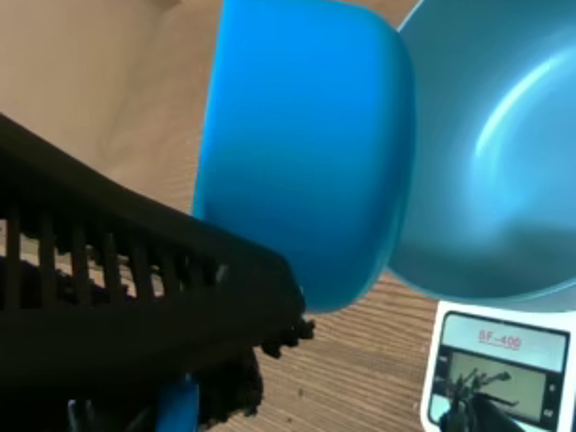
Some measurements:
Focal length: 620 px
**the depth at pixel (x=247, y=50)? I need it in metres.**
0.119

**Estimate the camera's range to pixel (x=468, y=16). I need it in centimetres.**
28.5

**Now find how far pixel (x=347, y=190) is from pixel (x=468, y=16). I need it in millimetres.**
202

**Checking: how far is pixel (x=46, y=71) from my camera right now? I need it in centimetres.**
88.3

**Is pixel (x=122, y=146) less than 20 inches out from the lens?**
no

